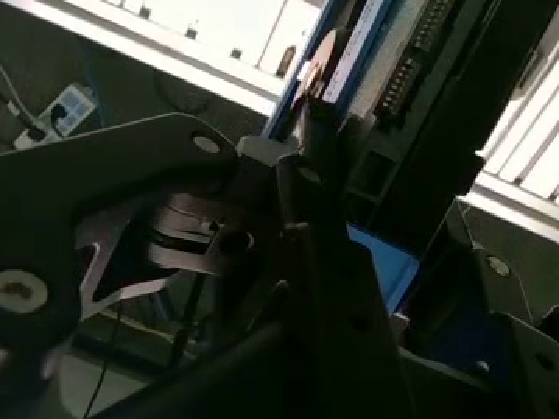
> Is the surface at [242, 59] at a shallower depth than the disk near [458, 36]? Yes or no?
No.
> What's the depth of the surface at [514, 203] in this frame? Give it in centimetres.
The camera is 57.1 centimetres from the surface at [514, 203].
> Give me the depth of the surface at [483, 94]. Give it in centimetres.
It's 11.5 centimetres away.
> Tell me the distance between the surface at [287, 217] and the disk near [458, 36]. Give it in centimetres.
It comes to 4.9 centimetres.
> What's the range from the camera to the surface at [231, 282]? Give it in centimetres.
It's 11.0 centimetres away.
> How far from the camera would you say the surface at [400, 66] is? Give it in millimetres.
That's 120 millimetres.
